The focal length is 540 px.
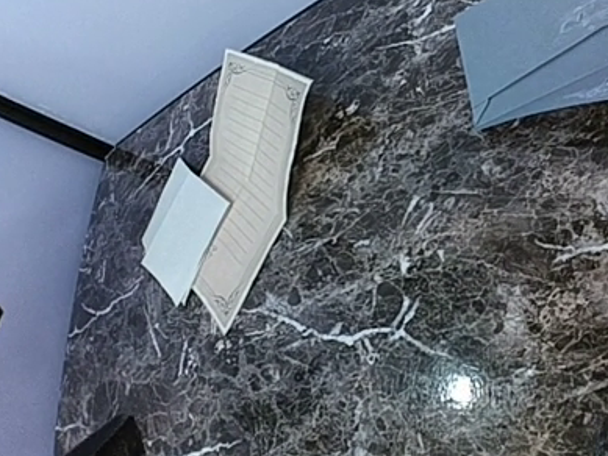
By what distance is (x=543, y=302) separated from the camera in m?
0.284

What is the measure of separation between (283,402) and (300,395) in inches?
0.80

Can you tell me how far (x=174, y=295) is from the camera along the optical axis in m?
0.599

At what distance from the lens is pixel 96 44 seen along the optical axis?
0.724 m

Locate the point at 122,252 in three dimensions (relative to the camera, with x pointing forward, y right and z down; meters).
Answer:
(0.766, -0.268, 0.039)

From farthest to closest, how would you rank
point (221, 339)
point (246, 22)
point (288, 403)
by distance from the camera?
1. point (246, 22)
2. point (221, 339)
3. point (288, 403)

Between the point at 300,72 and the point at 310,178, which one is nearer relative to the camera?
the point at 310,178

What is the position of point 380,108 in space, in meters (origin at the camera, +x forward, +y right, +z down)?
(0.438, 0.064, -0.100)

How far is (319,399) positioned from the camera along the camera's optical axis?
393 millimetres

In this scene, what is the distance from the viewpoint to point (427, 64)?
1.350ft

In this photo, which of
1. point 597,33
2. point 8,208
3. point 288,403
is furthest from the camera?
point 8,208

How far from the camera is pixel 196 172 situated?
25.80 inches

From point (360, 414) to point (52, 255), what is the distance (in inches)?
29.82

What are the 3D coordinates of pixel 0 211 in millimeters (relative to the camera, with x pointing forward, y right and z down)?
(869, -550, -19)

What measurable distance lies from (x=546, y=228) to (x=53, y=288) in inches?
34.18

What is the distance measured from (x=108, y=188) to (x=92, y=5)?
351 mm

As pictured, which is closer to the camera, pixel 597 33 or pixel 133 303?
pixel 597 33

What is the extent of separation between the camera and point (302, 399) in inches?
16.01

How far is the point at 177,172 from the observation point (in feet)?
2.257

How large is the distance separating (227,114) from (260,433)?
1.104ft

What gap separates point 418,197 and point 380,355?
11.5cm

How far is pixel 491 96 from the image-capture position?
1.149ft
